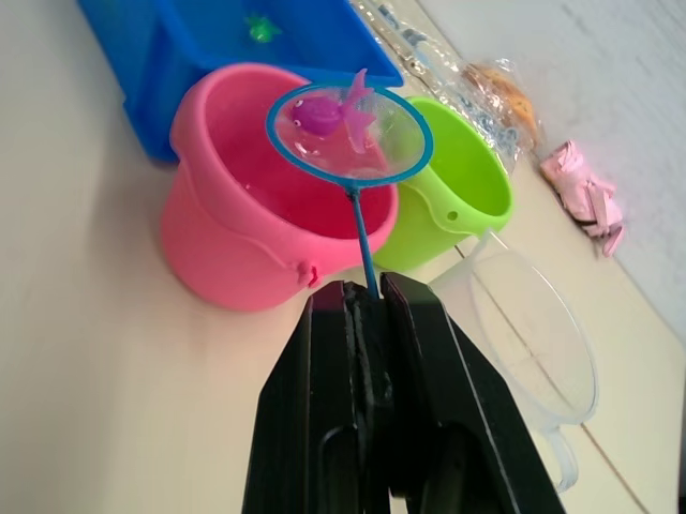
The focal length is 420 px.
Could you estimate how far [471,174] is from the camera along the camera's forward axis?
0.332 meters

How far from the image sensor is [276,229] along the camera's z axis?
16.6 cm

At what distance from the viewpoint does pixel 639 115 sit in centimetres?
62.0

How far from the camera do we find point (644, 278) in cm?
68.0

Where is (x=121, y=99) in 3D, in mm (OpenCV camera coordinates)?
(-142, -99, 266)

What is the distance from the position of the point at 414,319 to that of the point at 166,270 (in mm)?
194

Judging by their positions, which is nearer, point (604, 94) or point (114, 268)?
point (114, 268)

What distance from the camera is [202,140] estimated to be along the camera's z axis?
0.169m

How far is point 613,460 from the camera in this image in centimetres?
39.4

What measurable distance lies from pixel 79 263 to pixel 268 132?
121 mm

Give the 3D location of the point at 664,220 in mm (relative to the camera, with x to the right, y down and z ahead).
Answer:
(496, -53, 641)

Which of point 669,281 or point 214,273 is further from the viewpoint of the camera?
point 669,281

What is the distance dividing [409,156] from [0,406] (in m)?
0.193

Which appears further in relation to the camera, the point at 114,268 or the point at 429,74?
the point at 429,74

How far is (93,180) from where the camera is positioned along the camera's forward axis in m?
0.230

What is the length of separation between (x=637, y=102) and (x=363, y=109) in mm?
625

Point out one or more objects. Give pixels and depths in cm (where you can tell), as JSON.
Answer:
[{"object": "pink fish", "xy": [333, 114], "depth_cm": 18.5}, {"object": "net", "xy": [349, 138]}]

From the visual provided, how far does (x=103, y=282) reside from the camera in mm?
209
